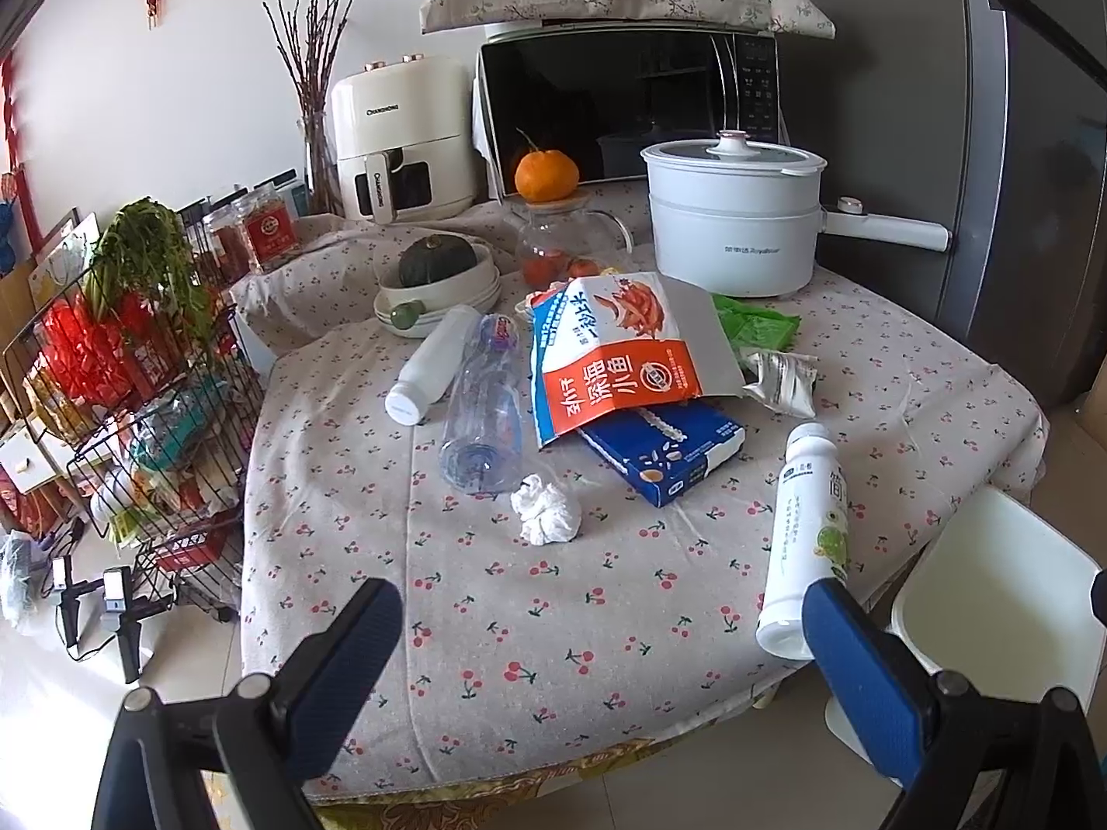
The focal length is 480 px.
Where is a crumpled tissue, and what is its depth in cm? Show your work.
Location: (548, 510)
Endpoints: (520, 484), (569, 541)
Span in the image = √((569 - 520)² + (541 - 484)²) = 75 px
True span ≈ 4.9 cm
Depth = focal length × true span / span in the image = 480 × 4.9 / 75 = 31.4 cm
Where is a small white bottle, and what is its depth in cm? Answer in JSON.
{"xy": [432, 364], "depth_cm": 42.8}
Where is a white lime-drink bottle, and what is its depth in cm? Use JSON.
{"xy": [808, 535], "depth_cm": 24.6}
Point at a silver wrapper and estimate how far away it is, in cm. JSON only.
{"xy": [781, 384], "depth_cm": 37.8}
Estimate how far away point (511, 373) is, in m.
0.395
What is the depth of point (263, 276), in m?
0.611
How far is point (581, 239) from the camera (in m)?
0.575
